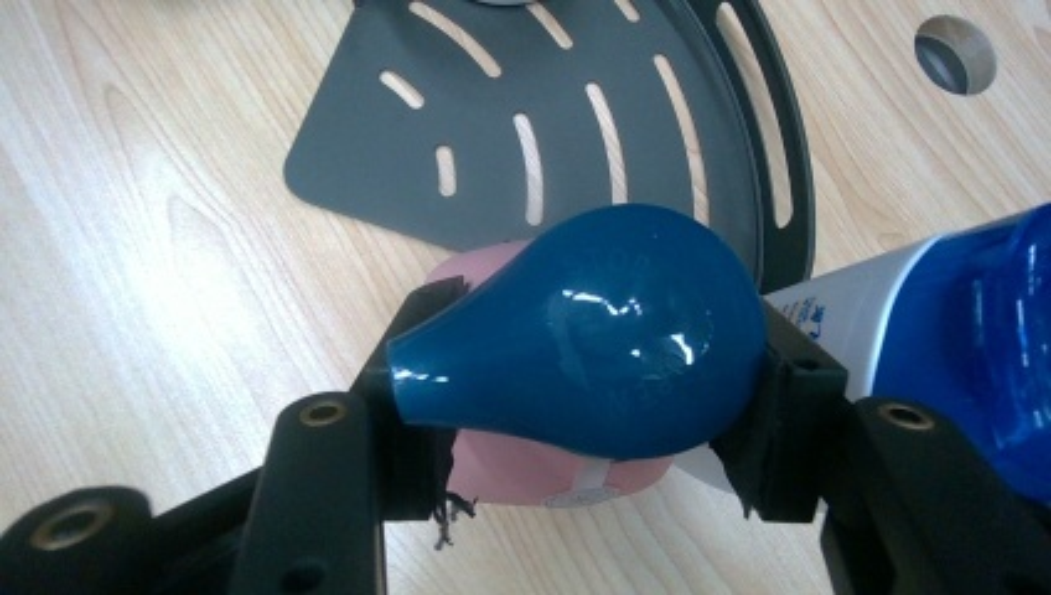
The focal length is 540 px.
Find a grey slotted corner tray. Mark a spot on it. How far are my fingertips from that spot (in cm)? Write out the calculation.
Where the fingertips would meet: pixel (567, 327), depth ≈ 11.2 cm
Grey slotted corner tray: pixel (363, 157), depth ≈ 23.9 cm
Ahead = object depth − fingertip depth = 23.9 − 11.2 = 12.7 cm
Right of the fingertips ≈ -8.1 cm
Down from the fingertips ≈ -6.8 cm
Total distance = √(ahead² + right² + down²) = √(12.7² + (-8.1)² + (-6.8)²) = 16.5 cm
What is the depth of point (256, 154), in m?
0.236
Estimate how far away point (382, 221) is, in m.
0.234
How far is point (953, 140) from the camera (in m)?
0.284
